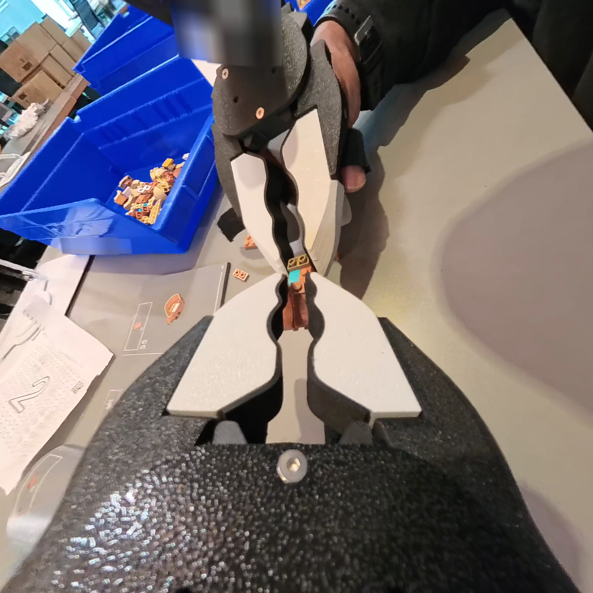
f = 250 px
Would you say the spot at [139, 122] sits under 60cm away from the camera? Yep
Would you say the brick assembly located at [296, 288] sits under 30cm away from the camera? Yep
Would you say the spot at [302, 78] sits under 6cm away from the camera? Nope
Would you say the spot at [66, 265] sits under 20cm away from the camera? Nope
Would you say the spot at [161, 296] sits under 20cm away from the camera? Nope
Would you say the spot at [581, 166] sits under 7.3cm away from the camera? Nope
